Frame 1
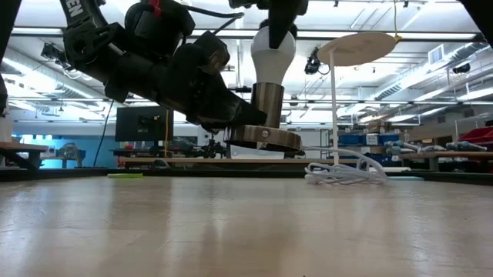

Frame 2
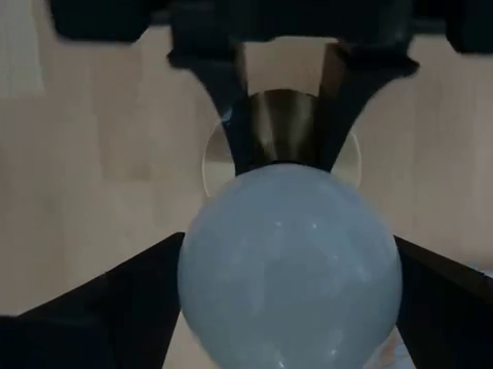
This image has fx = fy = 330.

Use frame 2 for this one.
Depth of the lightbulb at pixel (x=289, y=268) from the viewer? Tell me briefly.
That's 76 mm.
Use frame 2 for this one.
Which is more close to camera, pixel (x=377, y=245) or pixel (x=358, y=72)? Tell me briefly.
Closer: pixel (x=377, y=245)
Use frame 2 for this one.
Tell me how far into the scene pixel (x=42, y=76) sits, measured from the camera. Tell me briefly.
Around 280 mm.
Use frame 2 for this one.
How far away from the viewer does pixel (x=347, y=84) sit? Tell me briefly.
Its depth is about 142 mm.
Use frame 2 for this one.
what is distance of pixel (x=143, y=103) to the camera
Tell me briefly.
I'd say 276 mm.
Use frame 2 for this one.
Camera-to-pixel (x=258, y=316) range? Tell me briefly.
I'd estimate 76 mm.
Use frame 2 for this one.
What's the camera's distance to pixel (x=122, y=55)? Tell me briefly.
271 mm or so.
